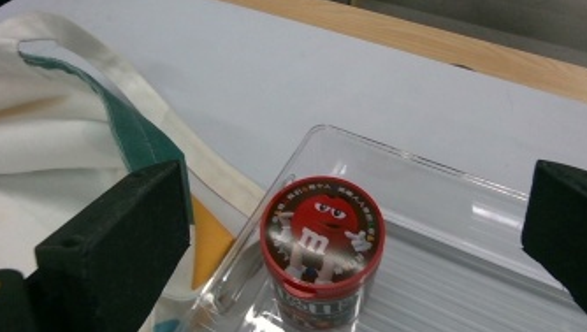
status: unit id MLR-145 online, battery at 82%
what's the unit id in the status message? MLR-145
What distance is there between the tub at [322, 245] and the point at [554, 204]? roughly 12.0 centimeters
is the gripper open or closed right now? the gripper is open, with its two dark fingers spread apart.
distance from camera to the point at [554, 204]? roughly 8.0 centimeters
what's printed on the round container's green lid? the lid is red, not green; it shows a red candy character
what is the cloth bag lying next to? the cloth bag is next to the clear plastic tray.
